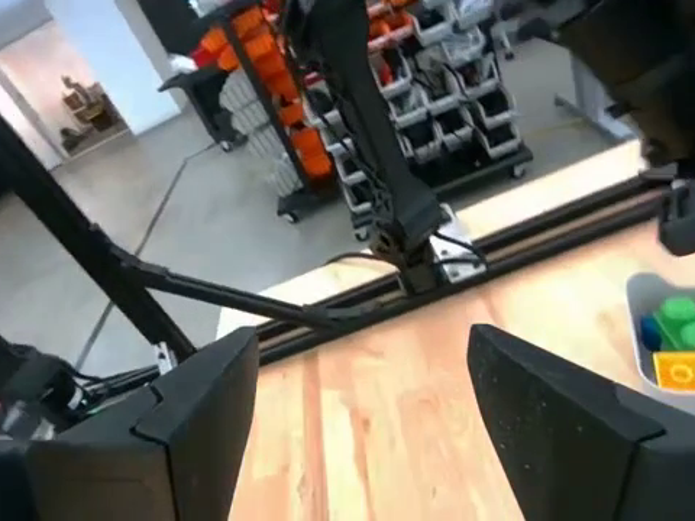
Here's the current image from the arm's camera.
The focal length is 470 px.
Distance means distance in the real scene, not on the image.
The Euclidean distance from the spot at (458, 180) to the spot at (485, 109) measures 0.347 metres.
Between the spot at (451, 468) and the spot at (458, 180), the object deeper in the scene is the spot at (458, 180).
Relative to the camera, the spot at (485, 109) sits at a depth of 2.199 metres.
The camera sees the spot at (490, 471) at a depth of 0.447 metres.
